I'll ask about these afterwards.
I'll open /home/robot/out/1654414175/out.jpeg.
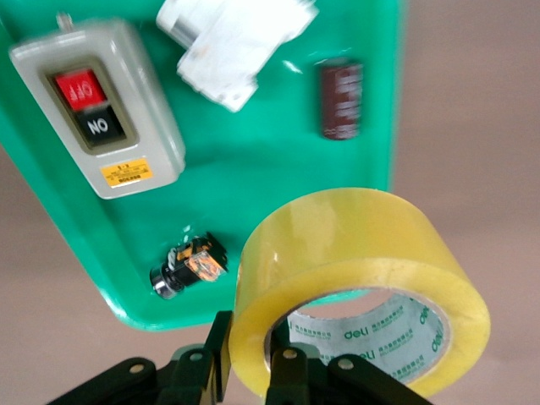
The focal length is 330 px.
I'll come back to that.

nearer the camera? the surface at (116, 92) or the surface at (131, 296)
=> the surface at (116, 92)
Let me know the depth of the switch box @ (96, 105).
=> about 184mm
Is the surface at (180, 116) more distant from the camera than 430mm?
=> nope
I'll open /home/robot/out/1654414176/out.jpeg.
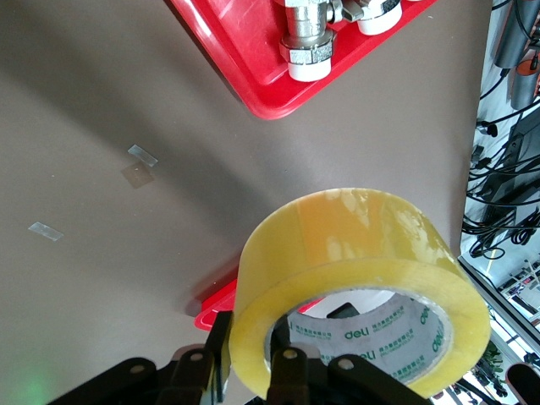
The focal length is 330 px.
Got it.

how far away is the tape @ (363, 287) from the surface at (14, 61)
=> about 280mm
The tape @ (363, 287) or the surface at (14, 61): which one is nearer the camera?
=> the tape @ (363, 287)
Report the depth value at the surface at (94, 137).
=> about 297mm
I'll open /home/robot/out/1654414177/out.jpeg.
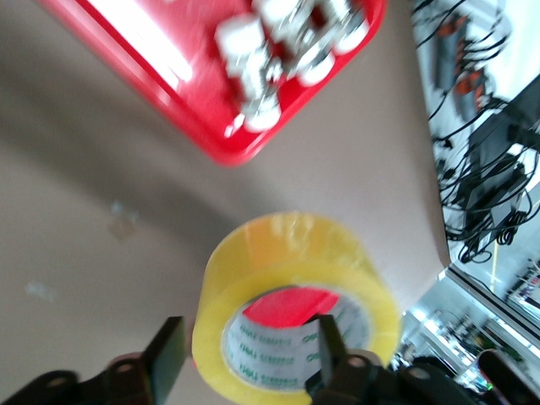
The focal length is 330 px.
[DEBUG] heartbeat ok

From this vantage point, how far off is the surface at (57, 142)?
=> about 297mm
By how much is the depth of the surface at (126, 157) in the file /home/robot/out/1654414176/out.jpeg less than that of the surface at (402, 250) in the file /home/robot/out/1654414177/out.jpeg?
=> 512mm
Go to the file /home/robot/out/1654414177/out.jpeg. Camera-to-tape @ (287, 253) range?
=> about 163mm
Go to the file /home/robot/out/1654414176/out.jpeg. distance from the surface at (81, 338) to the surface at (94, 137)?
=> about 356mm
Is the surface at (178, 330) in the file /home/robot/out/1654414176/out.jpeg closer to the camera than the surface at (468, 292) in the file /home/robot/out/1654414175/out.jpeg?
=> nope
